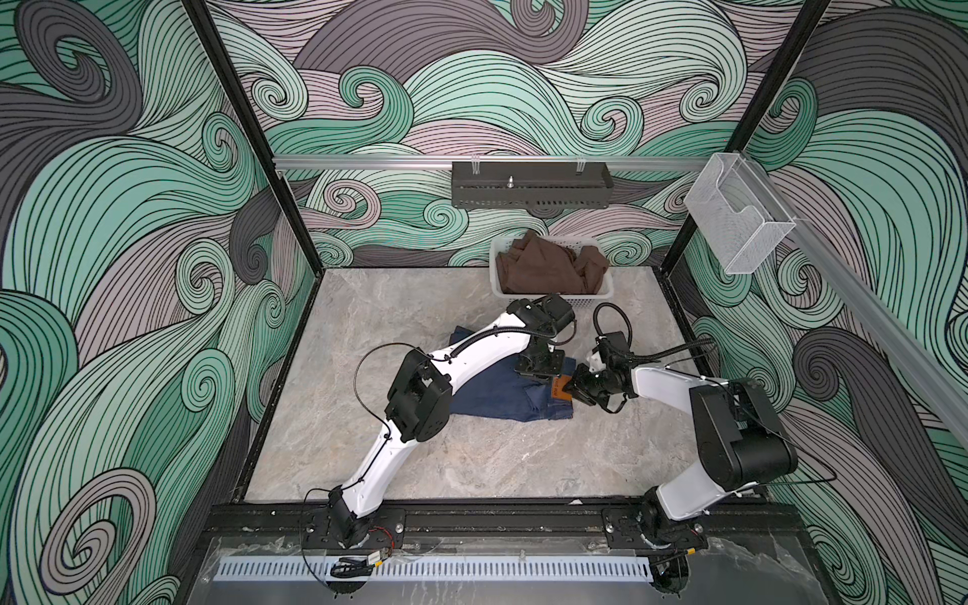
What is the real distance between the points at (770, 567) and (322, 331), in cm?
116.4
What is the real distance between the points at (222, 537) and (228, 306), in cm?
47.5
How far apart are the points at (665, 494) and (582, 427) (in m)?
0.27
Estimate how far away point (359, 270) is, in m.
1.25
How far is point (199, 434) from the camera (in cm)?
74.7
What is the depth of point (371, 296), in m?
1.17
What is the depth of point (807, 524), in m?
0.75
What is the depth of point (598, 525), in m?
0.76
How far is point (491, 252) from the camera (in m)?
1.16
